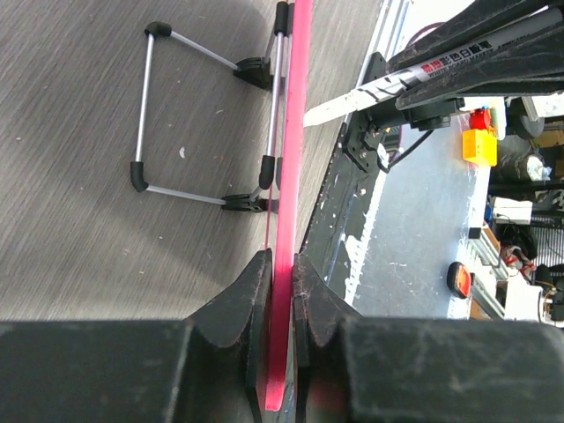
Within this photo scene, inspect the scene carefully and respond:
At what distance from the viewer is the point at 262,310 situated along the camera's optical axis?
4.02 inches

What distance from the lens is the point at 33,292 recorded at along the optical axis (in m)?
0.27

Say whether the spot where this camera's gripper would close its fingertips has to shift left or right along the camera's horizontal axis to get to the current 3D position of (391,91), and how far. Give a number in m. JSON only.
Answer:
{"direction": "right", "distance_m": 0.051}

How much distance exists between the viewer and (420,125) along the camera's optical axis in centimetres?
50.7

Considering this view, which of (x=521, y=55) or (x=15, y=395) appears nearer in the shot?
(x=15, y=395)

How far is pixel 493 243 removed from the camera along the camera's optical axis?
0.93 metres

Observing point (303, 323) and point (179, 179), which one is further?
point (179, 179)

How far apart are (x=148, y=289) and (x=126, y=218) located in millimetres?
64

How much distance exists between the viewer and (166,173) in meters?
0.35

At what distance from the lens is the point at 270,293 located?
12.0 cm

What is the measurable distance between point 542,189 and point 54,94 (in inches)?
120.99

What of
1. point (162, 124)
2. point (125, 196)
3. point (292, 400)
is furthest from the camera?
point (292, 400)

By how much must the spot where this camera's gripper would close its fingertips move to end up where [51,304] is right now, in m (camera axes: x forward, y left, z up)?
(0.130, 0.169, -0.050)

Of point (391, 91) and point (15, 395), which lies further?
point (391, 91)

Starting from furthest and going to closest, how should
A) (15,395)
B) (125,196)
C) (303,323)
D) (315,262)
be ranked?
(315,262), (125,196), (303,323), (15,395)

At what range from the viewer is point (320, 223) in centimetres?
50.4

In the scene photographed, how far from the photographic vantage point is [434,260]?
74.4 cm

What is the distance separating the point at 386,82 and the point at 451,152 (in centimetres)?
74.7

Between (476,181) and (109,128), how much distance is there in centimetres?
88.8

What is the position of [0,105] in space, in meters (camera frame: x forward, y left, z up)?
(0.262, 0.194, 0.073)

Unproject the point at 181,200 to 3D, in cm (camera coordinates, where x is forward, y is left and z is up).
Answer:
(35.9, 9.5, 1.0)

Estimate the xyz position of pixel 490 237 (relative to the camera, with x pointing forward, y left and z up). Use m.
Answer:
(0.919, -0.509, -0.063)

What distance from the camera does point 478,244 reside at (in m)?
0.90

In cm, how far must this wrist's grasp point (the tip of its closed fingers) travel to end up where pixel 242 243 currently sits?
26.3

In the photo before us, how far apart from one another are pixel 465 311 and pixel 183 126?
0.76 metres

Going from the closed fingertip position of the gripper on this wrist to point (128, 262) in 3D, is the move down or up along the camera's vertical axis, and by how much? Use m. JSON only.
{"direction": "down", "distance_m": 0.024}

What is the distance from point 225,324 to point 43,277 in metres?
0.26
